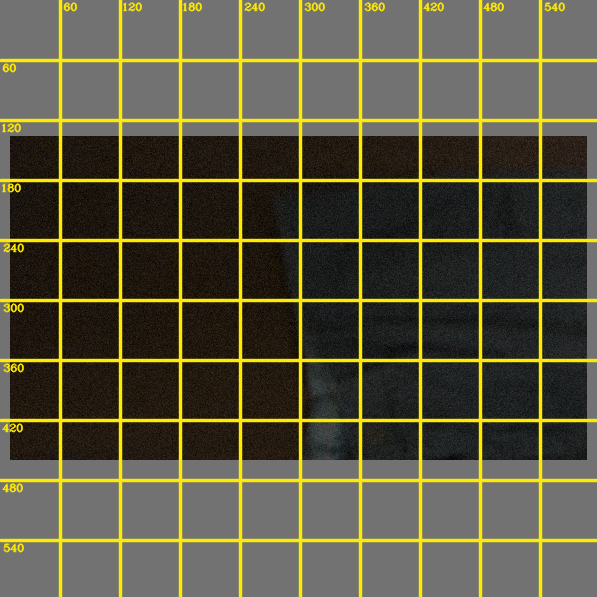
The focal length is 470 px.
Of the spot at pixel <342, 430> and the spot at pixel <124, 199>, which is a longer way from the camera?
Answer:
The spot at pixel <124, 199> is deeper.
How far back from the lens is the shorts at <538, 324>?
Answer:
The depth is 411 millimeters.
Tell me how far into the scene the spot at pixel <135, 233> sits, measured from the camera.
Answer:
That's 428 millimeters.
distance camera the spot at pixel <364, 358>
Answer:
Looks like 395 millimeters.
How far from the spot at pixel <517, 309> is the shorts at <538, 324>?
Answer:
They're about 25 millimeters apart.
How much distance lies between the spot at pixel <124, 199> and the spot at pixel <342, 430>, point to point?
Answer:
279 millimeters or so.
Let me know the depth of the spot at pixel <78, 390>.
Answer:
381 millimeters from the camera.
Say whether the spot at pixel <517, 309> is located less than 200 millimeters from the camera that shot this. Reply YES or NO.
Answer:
NO
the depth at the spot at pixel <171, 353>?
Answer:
Approximately 393 millimeters.
